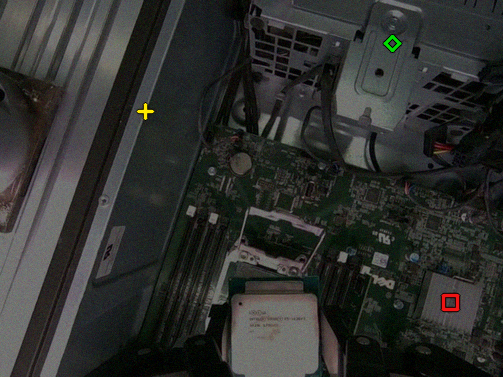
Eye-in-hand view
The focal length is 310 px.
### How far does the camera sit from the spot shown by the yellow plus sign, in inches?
approx. 5.5 in

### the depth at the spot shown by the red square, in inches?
approx. 10.3 in

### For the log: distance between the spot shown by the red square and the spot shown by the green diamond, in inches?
approx. 8.4 in

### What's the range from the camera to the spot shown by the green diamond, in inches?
approx. 8.1 in

